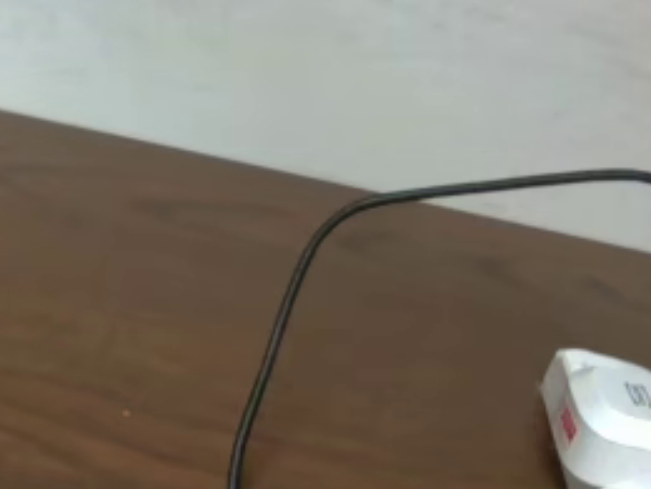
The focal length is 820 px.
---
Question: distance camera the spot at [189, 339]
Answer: Around 407 millimeters

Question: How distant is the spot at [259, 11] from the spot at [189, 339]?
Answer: Around 272 millimeters

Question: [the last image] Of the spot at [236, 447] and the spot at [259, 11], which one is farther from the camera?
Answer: The spot at [259, 11]

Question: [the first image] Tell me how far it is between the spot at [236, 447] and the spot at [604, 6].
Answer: Around 394 millimeters

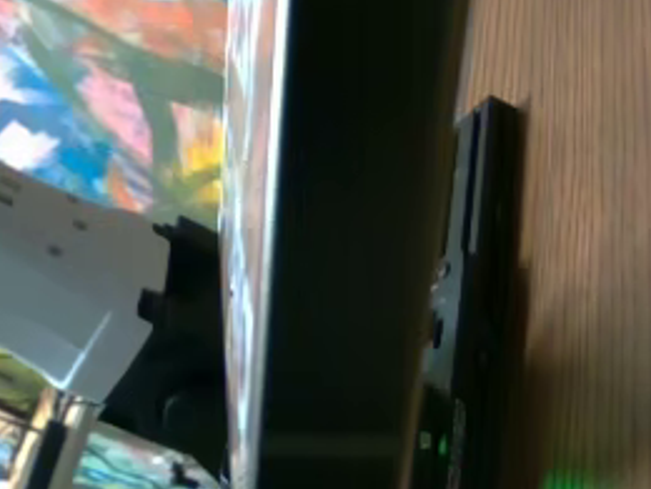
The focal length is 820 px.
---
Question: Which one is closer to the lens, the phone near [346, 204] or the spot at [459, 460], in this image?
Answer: The phone near [346, 204]

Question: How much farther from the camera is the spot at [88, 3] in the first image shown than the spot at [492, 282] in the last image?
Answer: 176 millimeters

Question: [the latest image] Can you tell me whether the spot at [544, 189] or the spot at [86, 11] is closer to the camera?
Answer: The spot at [544, 189]

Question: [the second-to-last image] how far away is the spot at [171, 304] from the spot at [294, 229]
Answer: Around 131 millimeters

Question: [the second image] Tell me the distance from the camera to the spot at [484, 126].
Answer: Around 454 millimeters

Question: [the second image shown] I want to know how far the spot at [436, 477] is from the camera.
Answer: Around 348 millimeters

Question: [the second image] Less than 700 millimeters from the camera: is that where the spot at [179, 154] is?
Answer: Nope

